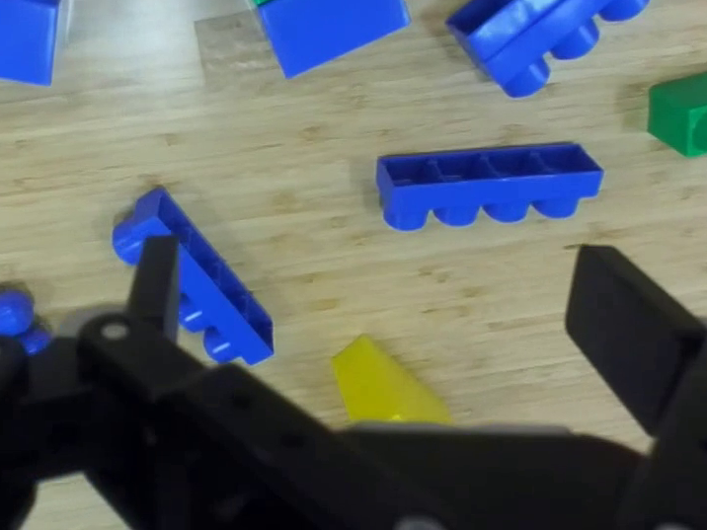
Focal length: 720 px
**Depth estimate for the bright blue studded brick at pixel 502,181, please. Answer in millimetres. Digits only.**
423

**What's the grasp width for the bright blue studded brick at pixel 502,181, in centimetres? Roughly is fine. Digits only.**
4

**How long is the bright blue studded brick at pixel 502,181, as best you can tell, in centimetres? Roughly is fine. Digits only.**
13

